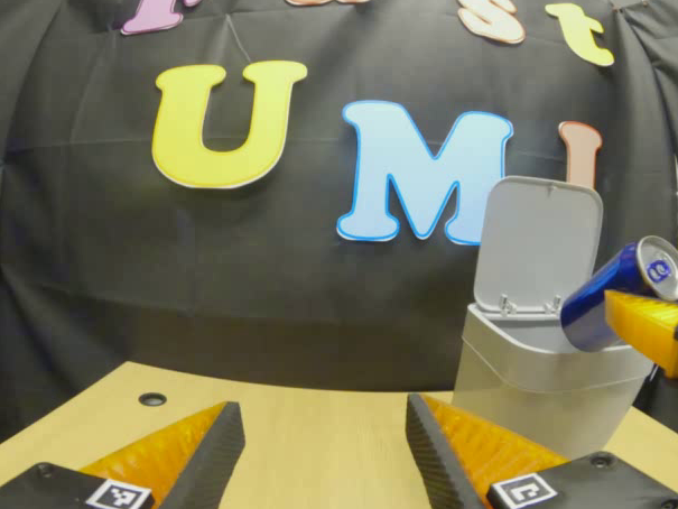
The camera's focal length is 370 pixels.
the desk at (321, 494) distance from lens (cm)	40.8
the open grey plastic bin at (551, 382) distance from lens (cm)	25.1
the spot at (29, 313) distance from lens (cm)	66.5
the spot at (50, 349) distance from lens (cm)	68.9
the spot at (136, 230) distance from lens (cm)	67.9
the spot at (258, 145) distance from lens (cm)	69.2
